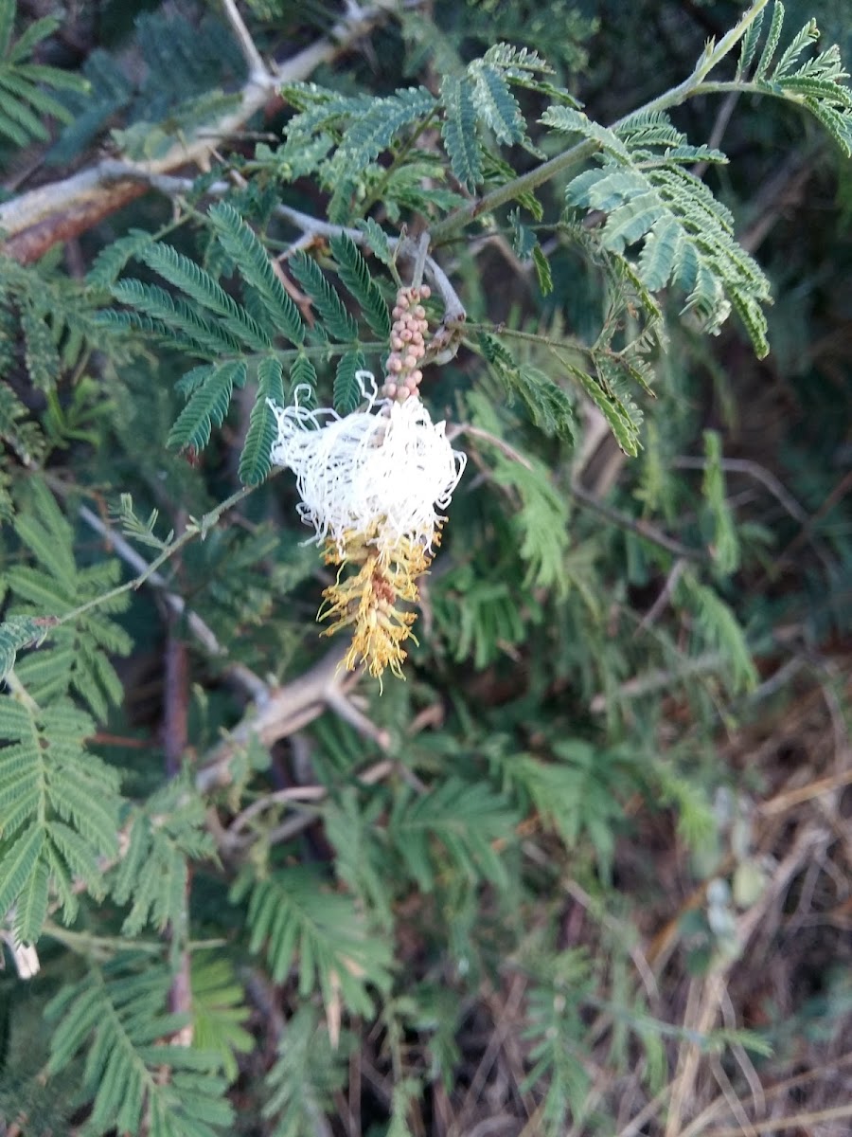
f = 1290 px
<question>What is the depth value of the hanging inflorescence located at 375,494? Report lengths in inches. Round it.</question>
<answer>Its depth is about 8 inches.</answer>
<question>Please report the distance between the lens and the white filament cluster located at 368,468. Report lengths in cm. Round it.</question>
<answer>Its depth is about 19 centimeters.</answer>
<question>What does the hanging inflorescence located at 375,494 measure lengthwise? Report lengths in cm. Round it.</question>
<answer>I make the hanging inflorescence located at 375,494 about 6 centimeters.</answer>
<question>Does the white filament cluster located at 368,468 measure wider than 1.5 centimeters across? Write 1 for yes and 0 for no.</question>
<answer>1</answer>
